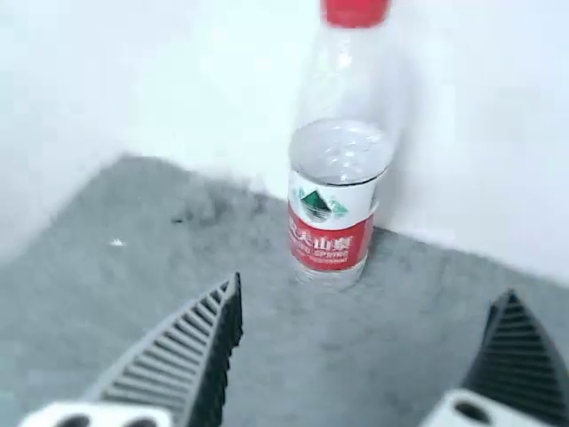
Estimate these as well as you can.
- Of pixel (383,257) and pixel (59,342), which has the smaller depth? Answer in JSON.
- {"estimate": "pixel (59,342)"}
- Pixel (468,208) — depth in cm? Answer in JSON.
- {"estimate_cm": 29.3}
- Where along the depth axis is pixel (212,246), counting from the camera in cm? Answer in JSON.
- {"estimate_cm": 30.8}
